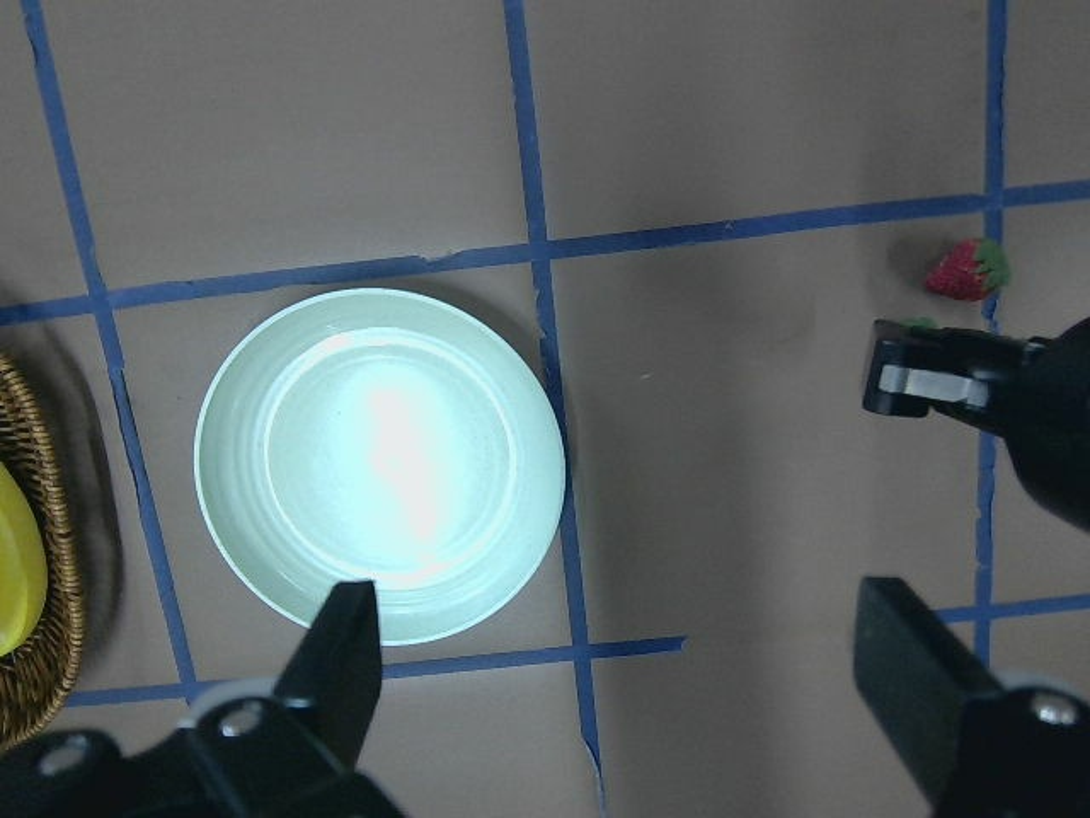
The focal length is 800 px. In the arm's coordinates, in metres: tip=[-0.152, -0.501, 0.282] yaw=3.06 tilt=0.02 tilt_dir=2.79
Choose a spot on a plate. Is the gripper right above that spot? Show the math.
Plate: at (377, 442)
Going straight down, the gripper lands at: (583, 369)
Offset right in the picture ≈ -0.114 m
Offset up in the picture ≈ -0.038 m
Picture right, in the arm's axes = (cos(yaw), sin(yaw)) = (cos(3.06), sin(3.06)) = (-0.997, 0.082)
Picture up, in the arm's axes = (-sin(yaw), cos(yaw)) = (-0.082, -0.997)
Move = offset right × picture right + offset up × picture up = -0.114 × (-0.997, 0.082) + (-0.038) × (-0.082, -0.997) = (0.117, 0.029) m
Goal = tip + move = (-0.152, -0.501) + (0.117, 0.029) = (-0.035, -0.472) m
Length of the move = √(0.117² + 0.029²) = 0.121 m
Lined up (within 0.02 m)? 0.121 ≥ 0.02, so no
